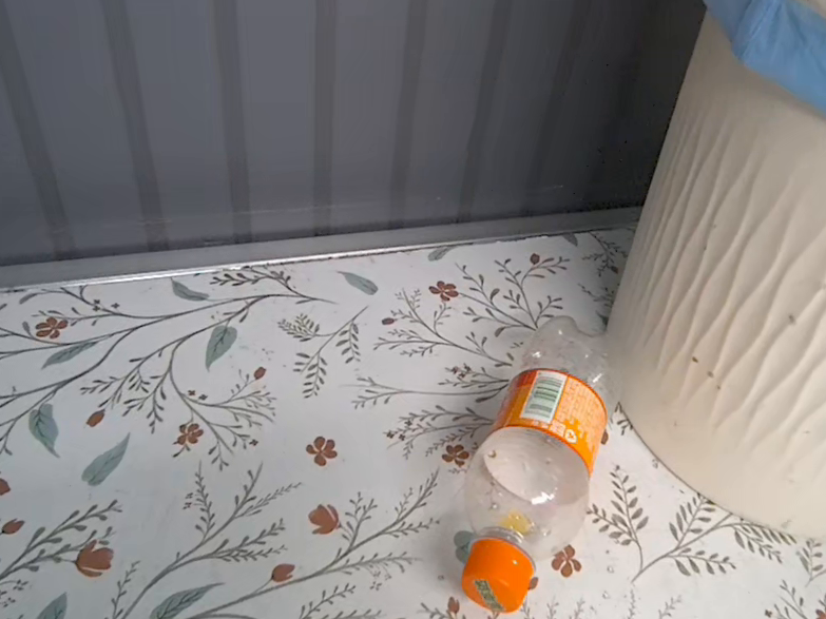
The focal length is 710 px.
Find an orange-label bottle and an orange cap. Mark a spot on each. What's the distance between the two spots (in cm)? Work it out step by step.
Orange-label bottle: pixel (555, 404), depth: about 36.1 cm
Orange cap: pixel (499, 571), depth: about 31.5 cm
Offset across the image: about 7.2 cm
Depth offset = 36.1 - 31.5 = 4.6 cm
Distance = sqrt(offset across the image^2 + depth offset^2) = sqrt(7.2^2 + 4.6^2) = 8.5 cm
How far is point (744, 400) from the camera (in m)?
0.354
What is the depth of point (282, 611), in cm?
33.1
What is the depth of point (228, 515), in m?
0.357
